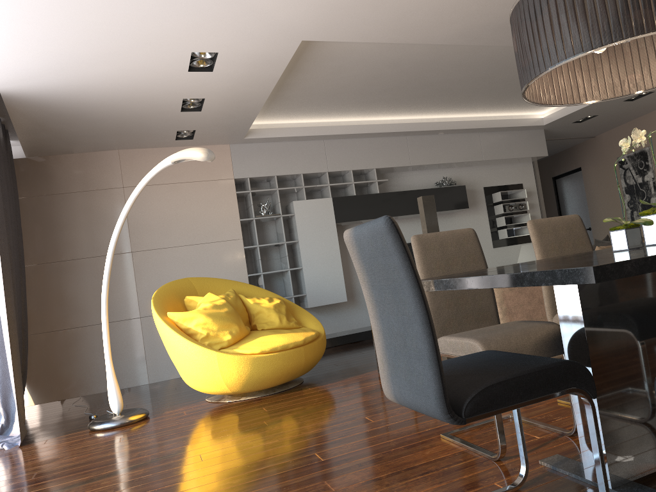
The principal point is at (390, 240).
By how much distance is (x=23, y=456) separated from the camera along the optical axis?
11.6 feet

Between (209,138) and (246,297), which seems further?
(209,138)

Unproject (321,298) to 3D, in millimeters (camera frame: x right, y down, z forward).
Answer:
(-820, 697, 6715)

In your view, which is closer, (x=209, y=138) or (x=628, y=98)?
(x=209, y=138)

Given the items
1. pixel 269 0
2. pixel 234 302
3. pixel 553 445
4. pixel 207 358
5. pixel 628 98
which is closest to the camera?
pixel 553 445

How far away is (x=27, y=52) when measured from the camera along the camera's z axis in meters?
3.53

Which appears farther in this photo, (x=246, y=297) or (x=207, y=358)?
(x=246, y=297)

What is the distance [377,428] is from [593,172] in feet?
26.3

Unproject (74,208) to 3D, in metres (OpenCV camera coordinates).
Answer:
(-3.28, -0.33, 5.86)

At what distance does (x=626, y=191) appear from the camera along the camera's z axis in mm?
8988

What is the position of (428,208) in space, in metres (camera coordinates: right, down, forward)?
(0.26, -0.22, 3.82)

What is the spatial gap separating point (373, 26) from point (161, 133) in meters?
2.82

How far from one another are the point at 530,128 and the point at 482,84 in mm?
2080

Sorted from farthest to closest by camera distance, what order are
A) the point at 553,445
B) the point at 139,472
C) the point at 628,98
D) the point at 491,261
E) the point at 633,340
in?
the point at 491,261 → the point at 628,98 → the point at 139,472 → the point at 553,445 → the point at 633,340

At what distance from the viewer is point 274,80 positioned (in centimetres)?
467

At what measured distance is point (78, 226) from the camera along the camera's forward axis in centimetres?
585

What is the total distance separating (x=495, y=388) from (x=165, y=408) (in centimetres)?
367

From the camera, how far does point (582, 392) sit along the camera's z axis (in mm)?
1624

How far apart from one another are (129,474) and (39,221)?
397 cm

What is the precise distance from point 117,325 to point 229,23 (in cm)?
370

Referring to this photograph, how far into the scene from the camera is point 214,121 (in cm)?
554

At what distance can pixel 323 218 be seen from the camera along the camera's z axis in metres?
6.83

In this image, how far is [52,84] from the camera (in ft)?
13.4
